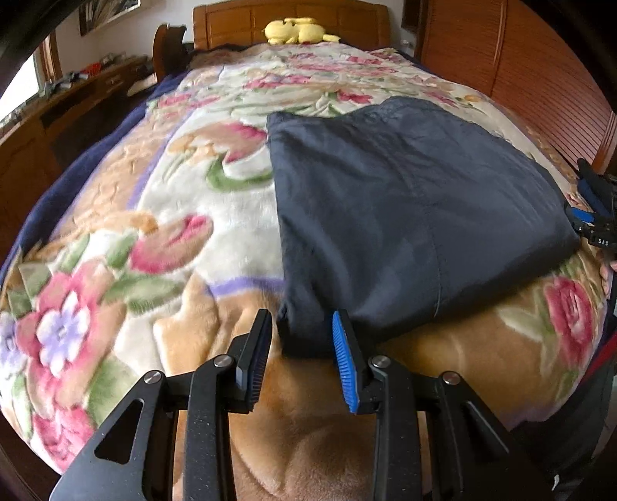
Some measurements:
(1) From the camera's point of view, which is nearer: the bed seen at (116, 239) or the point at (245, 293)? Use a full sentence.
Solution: Between the bed seen at (116, 239) and the point at (245, 293), the lens is nearest to the point at (245, 293).
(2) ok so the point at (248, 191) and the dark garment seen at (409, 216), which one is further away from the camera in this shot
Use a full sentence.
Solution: In this photo, of the point at (248, 191) and the dark garment seen at (409, 216), the more distant one is the point at (248, 191).
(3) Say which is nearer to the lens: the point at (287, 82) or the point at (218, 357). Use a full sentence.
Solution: In the comparison between the point at (287, 82) and the point at (218, 357), the closer to the camera is the point at (218, 357).
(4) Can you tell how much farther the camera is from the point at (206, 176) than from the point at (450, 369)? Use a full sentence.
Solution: The depth of the point at (206, 176) exceeds that of the point at (450, 369) by 13.0 cm.
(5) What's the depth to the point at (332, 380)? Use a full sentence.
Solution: The point at (332, 380) appears at a camera distance of 10.4 cm.
